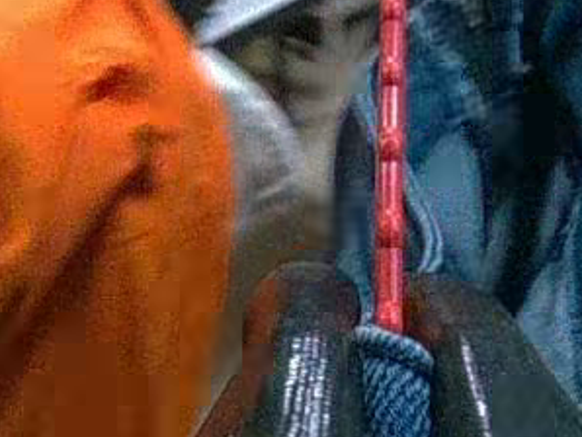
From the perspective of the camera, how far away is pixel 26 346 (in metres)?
0.36

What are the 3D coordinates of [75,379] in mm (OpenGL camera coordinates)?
(-105, -79, -386)

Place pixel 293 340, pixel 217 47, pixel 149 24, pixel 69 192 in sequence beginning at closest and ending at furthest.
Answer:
1. pixel 293 340
2. pixel 69 192
3. pixel 149 24
4. pixel 217 47

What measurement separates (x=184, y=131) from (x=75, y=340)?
0.383 ft

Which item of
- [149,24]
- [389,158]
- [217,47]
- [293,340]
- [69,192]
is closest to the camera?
[293,340]

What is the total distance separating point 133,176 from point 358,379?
1.014 ft

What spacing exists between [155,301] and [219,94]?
13.5 centimetres

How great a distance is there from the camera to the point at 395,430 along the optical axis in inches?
2.81

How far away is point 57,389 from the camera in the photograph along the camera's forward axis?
0.38 metres

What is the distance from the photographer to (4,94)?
12.84 inches

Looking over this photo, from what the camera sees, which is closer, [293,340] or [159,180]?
[293,340]

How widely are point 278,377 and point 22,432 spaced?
354 millimetres

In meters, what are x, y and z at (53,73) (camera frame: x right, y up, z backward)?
(-0.101, 0.062, -0.339)

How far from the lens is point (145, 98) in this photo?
366 mm

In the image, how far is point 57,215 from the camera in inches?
13.18

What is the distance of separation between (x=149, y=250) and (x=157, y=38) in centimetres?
11.1

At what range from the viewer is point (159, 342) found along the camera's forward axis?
401 mm

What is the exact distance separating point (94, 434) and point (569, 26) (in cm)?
29.8

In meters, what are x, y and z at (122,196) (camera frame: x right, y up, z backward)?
(-0.079, 0.010, -0.372)

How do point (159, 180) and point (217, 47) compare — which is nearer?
point (159, 180)

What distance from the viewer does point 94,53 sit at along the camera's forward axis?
356 millimetres

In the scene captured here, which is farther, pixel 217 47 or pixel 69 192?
pixel 217 47

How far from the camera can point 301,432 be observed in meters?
0.06
